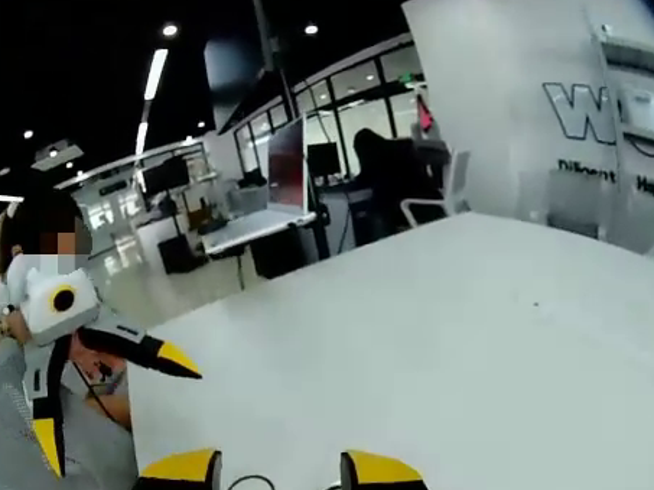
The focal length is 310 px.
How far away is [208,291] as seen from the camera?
268.1 centimetres

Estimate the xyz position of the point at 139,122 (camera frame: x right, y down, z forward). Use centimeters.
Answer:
(-268.6, -200.1, 372.8)

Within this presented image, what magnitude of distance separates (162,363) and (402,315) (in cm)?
34.1

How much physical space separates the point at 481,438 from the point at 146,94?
426.1cm

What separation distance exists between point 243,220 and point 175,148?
15.135ft

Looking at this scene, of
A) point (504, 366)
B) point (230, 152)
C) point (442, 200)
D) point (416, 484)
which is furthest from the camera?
point (230, 152)

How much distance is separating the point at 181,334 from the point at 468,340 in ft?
1.514

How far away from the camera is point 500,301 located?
1.463 ft

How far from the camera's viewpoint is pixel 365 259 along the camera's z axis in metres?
0.718

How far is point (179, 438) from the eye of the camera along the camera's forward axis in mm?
245

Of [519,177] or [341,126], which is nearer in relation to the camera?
[519,177]

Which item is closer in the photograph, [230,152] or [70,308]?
[70,308]

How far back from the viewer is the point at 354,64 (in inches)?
136.88

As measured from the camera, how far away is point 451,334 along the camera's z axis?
383mm

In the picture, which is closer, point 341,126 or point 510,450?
point 510,450

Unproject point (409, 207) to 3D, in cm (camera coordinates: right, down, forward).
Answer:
(52.6, -24.9, 190.2)

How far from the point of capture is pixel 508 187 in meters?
2.114

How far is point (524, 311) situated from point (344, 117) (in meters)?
4.020

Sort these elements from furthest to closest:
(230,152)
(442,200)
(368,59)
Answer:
(230,152)
(368,59)
(442,200)

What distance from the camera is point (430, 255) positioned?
689 millimetres

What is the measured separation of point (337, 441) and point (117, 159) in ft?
17.622

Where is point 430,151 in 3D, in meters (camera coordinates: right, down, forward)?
(0.852, -0.782, 2.320)

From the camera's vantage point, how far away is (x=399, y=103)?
10.973 feet
